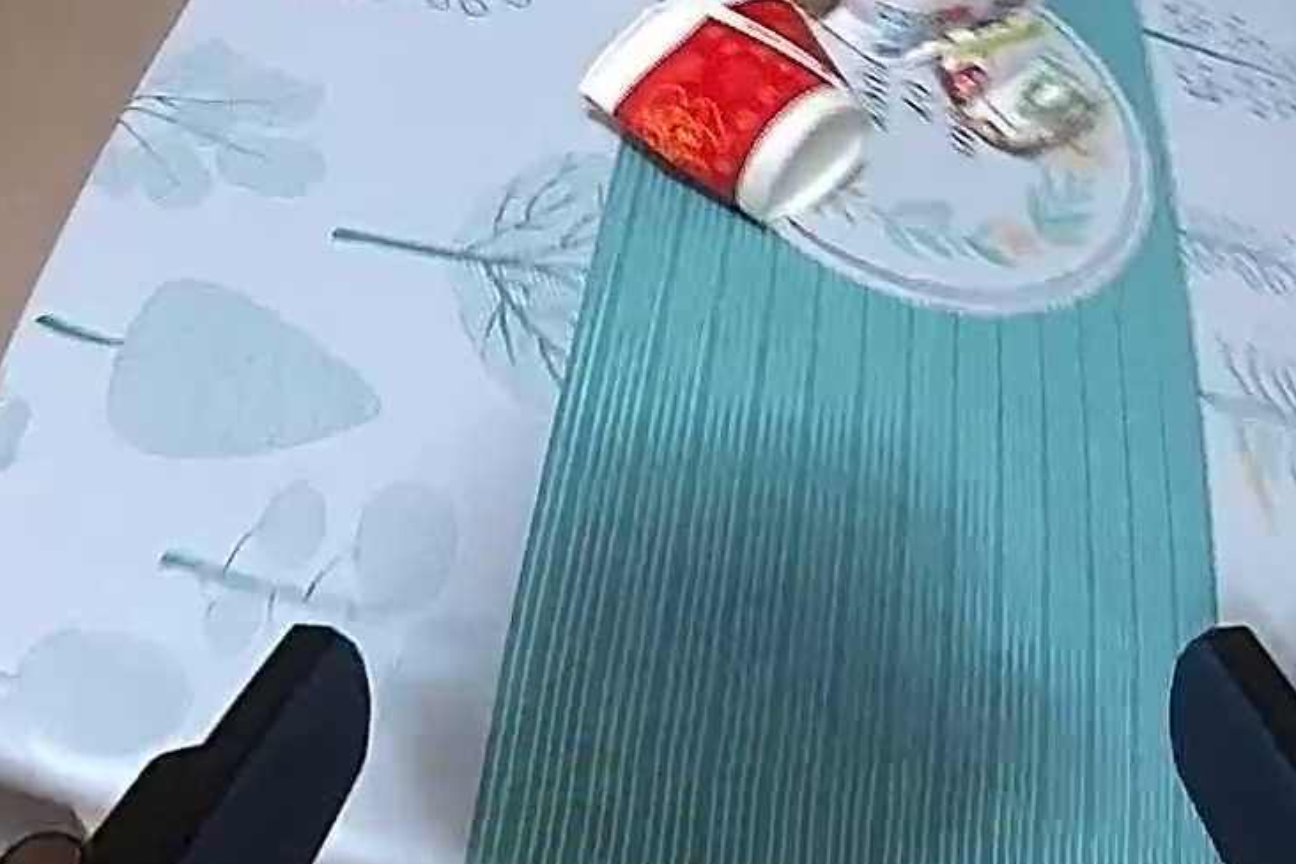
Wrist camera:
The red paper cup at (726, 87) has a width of 90 millimetres.
